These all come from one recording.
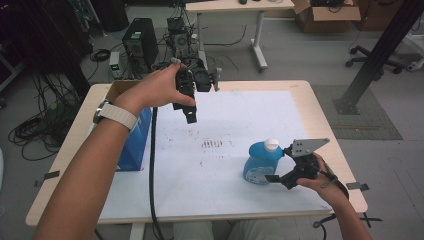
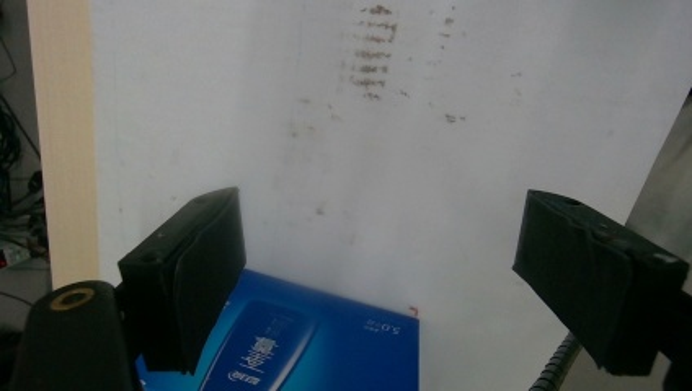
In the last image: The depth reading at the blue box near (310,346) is 285 millimeters.
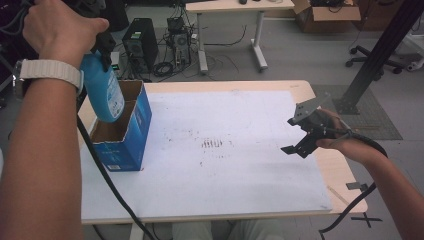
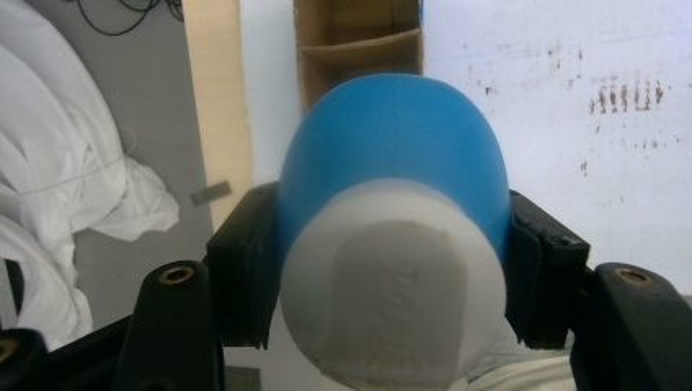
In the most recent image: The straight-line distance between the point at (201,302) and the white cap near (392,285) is 35 millimeters.
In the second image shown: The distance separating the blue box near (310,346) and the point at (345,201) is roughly 128 millimeters.
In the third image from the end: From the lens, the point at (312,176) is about 328 millimeters away.
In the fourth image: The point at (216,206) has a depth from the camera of 522 millimeters.
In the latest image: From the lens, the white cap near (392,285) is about 63 millimeters away.
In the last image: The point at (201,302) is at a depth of 65 millimeters.
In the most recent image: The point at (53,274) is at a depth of 1278 millimeters.
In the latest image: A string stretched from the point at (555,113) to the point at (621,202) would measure 133 millimeters.
